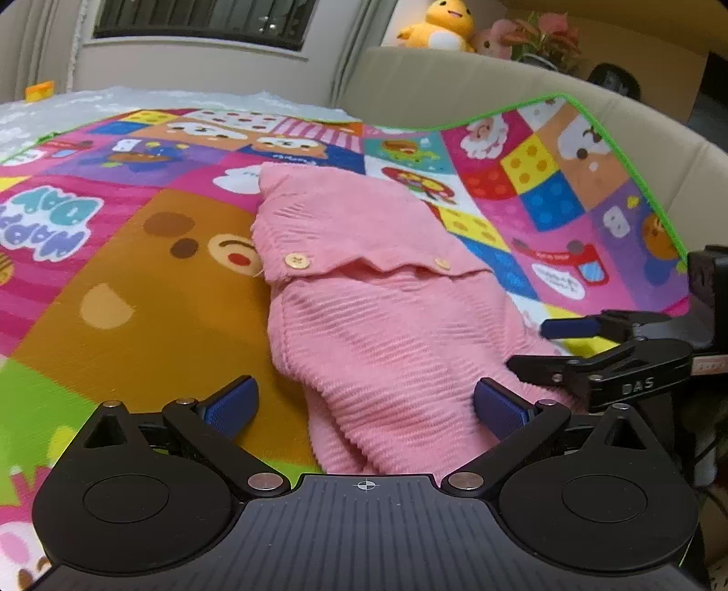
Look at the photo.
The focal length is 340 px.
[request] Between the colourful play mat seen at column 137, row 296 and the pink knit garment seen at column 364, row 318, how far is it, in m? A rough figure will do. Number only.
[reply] 0.12
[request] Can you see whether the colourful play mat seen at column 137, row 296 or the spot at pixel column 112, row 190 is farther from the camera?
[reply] spot at pixel column 112, row 190
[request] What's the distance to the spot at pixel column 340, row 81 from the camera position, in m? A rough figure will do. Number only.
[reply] 1.72
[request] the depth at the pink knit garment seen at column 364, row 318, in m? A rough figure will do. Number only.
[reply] 0.15
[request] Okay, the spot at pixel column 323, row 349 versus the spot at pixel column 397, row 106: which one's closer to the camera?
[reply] spot at pixel column 323, row 349
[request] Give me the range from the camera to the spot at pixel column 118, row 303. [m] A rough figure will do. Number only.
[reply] 0.15
